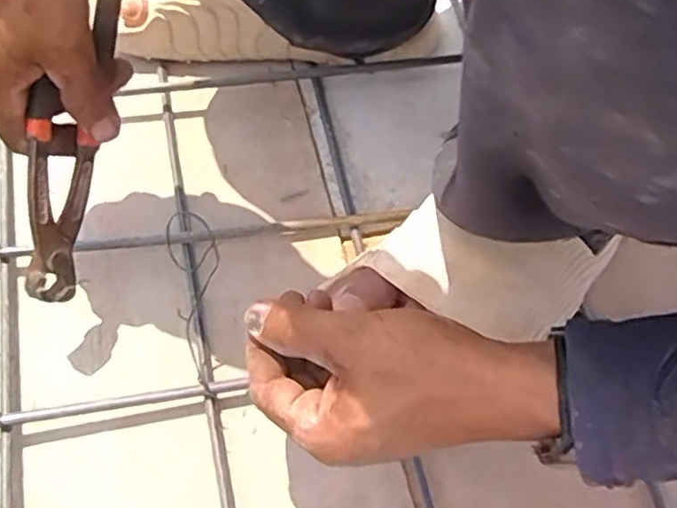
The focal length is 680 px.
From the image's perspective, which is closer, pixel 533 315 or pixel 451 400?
pixel 451 400

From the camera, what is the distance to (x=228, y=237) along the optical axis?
19.27 inches

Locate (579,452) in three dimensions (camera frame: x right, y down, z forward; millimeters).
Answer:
(95, 79, 286)

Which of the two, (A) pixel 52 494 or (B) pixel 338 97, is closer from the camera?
(A) pixel 52 494

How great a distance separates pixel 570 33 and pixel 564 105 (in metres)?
0.02

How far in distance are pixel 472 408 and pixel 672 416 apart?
7.5 cm

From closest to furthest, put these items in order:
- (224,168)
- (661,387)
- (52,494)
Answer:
(661,387) → (52,494) → (224,168)

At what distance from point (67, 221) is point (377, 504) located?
25.3 centimetres

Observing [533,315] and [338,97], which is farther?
[338,97]

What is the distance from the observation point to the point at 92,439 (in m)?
0.42

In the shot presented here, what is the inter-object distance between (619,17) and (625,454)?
0.22m

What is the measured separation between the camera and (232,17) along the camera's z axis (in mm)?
542

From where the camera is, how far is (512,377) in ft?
1.00

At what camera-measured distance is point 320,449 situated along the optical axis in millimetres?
322

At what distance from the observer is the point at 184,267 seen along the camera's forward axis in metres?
0.48

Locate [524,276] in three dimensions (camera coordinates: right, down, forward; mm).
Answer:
(111, 13, 429)

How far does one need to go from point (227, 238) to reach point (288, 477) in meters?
0.17

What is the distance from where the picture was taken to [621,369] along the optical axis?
0.29m

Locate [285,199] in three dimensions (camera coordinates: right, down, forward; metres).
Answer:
(-0.041, -0.041, 0.514)

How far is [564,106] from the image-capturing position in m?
0.14

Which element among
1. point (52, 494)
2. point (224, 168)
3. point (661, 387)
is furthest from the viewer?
point (224, 168)

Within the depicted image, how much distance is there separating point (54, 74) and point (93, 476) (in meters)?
0.24

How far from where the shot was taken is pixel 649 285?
496 millimetres
